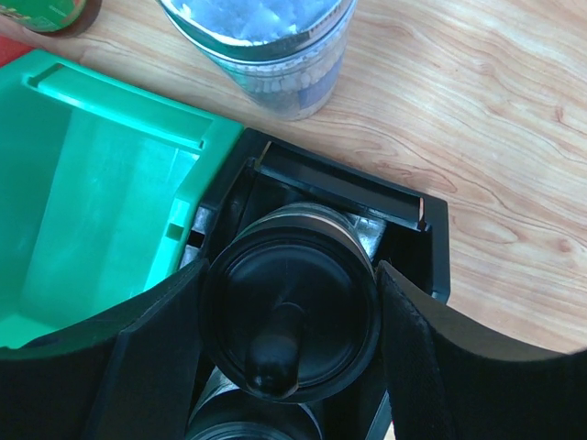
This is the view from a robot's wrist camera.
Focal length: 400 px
* **the point at column 560, row 45 minus the point at column 333, row 68 depth (cm):** 7.5
